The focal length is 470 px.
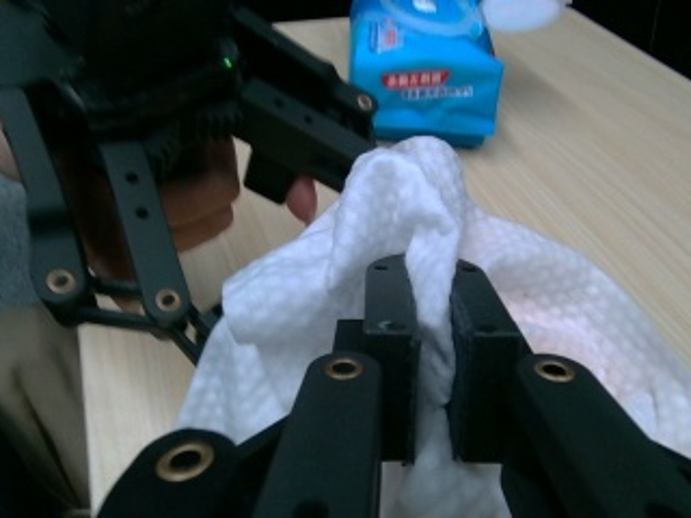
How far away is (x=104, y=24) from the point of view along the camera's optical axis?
0.407ft

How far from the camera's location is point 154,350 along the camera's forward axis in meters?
0.236

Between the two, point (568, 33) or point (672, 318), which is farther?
point (568, 33)

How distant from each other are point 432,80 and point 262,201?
14.8 centimetres

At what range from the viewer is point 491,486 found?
79 mm

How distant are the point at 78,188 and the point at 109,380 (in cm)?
11.3

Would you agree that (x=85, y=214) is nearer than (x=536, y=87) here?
Yes

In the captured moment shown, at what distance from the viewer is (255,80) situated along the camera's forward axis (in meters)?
0.151

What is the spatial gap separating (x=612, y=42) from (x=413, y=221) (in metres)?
0.589

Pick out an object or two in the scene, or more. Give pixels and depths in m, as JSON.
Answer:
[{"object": "white wipe", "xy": [402, 216], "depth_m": 0.102}]

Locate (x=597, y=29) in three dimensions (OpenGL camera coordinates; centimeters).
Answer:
(31.3, 28.6, -56.3)

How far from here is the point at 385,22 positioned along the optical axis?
34.8 centimetres

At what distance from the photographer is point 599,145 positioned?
0.386 m

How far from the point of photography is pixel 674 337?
25.7 centimetres

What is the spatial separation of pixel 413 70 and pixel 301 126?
20.7 centimetres

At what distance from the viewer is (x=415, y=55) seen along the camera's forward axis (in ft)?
1.066

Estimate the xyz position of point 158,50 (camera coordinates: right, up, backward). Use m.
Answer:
(-0.054, 0.060, -0.139)

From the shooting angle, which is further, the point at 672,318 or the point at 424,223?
the point at 672,318
